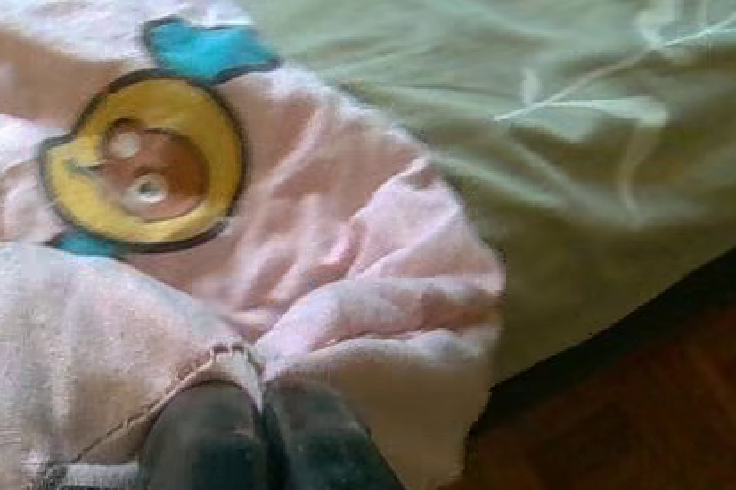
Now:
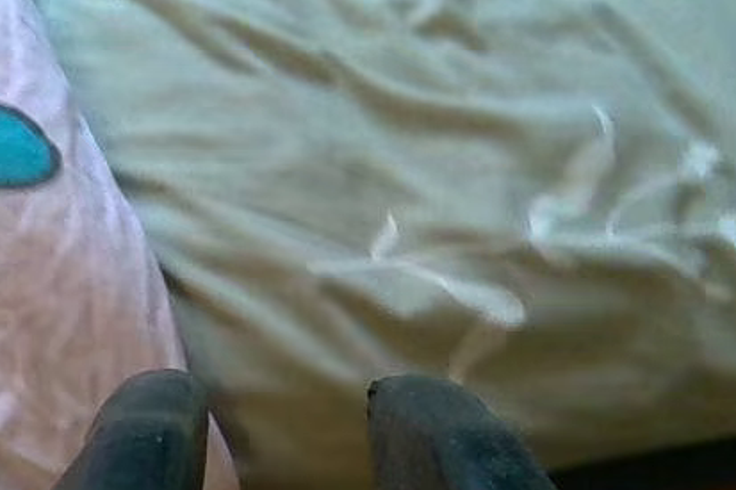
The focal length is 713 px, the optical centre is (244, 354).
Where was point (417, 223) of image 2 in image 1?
[553, 63]
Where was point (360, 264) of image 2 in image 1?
[523, 109]
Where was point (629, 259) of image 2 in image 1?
[728, 43]
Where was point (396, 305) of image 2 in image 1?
[568, 132]
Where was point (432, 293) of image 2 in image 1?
[590, 115]
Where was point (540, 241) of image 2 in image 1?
[661, 46]
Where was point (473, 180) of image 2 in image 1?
[583, 16]
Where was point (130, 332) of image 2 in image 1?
hidden
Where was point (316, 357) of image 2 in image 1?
[521, 194]
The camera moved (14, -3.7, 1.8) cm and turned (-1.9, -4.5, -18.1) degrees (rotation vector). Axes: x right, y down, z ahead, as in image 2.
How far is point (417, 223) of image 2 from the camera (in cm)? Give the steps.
In image 1: (553, 63)
Lens distortion: small
With the camera's turn undone = (553, 63) rotated by (1.9, 4.5, 18.1) degrees = (710, 148)
Parallax in x = 710 - 417 = 293 px
Pixels from centre = 710 - 244 = 466 px
Depth = (focal length × move right - pixels from centre × move ahead) / parallax = (713 × 14 - 466 × 1.8) / 293 = (9982 - 838.8) / 293 = 9143.2 / 293 = 31.2 cm
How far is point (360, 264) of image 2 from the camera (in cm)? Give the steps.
In image 1: (523, 109)
Lens distortion: small
With the camera's turn undone = (523, 109) rotated by (1.9, 4.5, 18.1) degrees = (663, 186)
Parallax in x = 663 - 360 = 303 px
Pixels from centre = 663 - 244 = 419 px
Depth = (focal length × move right - pixels from centre × move ahead) / parallax = (713 × 14 - 419 × 1.8) / 303 = (9982 - 754.2) / 303 = 9227.8 / 303 = 30.5 cm
